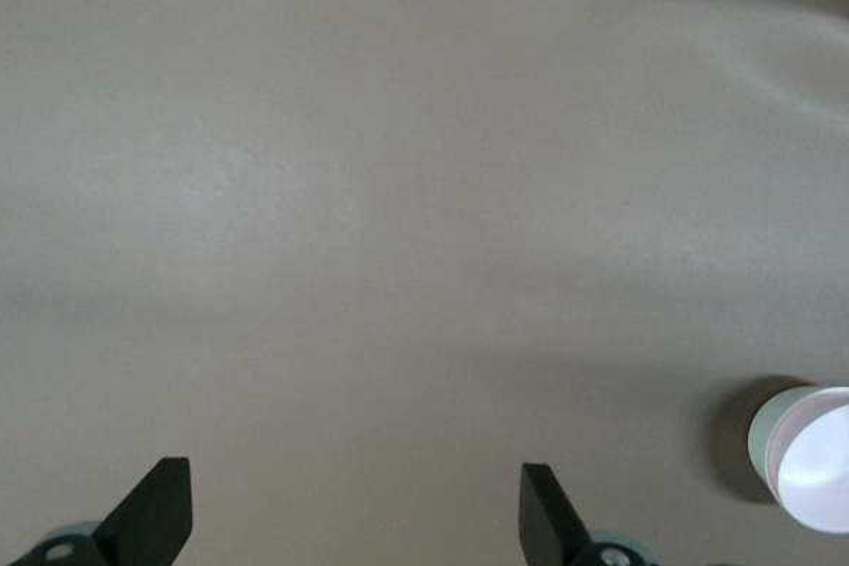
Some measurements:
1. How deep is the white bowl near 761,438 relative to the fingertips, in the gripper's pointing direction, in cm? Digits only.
29.6
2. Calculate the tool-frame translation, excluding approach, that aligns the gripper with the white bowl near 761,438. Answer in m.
right: 0.322, then down: 0.094
